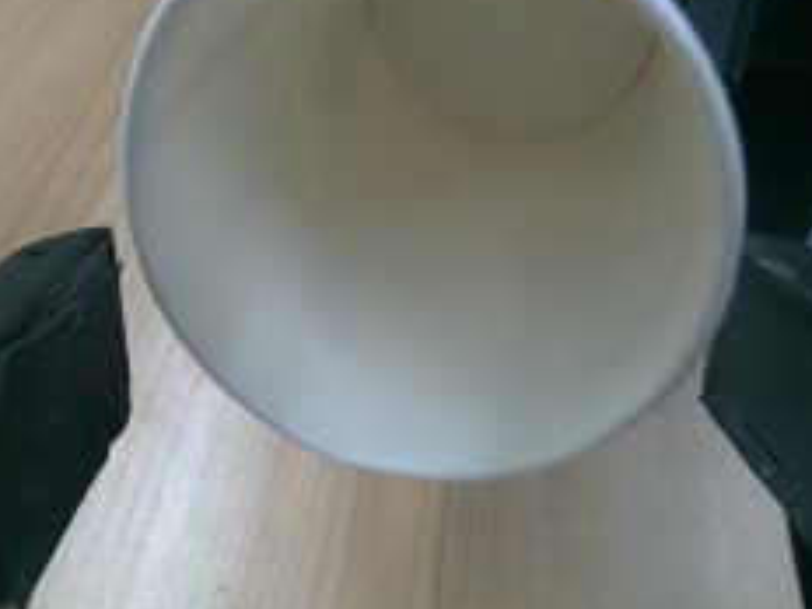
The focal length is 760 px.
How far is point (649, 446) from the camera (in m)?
0.20
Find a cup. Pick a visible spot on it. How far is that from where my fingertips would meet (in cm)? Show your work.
Where the fingertips would meet: pixel (438, 297), depth ≈ 11.2 cm
Cup: pixel (435, 162), depth ≈ 12.9 cm
Ahead = object depth − fingertip depth = 12.9 − 11.2 = 1.7 cm
Right of the fingertips ≈ 0.1 cm
Down from the fingertips ≈ -2.3 cm
Straight-line distance = √(ahead² + right² + down²) = √(1.7² + 0.1² + (-2.3)²) = 2.9 cm
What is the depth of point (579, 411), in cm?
9.7
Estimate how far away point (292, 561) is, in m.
0.18
